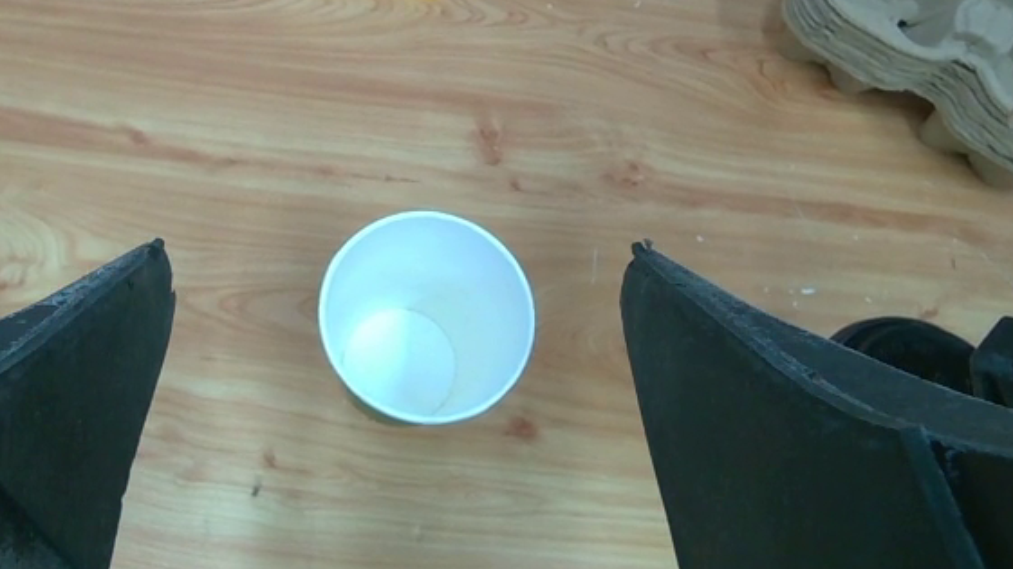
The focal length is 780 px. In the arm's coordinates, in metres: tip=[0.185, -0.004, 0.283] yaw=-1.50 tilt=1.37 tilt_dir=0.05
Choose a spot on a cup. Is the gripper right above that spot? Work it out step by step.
Cup: pixel (425, 286)
Where the gripper would land: (339, 454)
Gap right in the picture ≈ 0.039 m
Gap up in the picture ≈ 0.077 m
Picture right, in the arm's axes = (cos(yaw), sin(yaw)) = (cos(-1.50), sin(-1.50)) = (0.071, -0.997)
Picture up, in the arm's axes = (-sin(yaw), cos(yaw)) = (0.997, 0.071)
Move = gap right × picture right + gap up × picture up = 0.039 × (0.071, -0.997) + 0.077 × (0.997, 0.071) = (0.080, -0.033) m
Target = tip + move = (0.185, -0.004) + (0.080, -0.033) = (0.265, -0.037) m
Length of the move = √(0.080² + (-0.033)²) = 0.087 m
Lined up (within 0.02 m)? 0.087 ≥ 0.02, so no
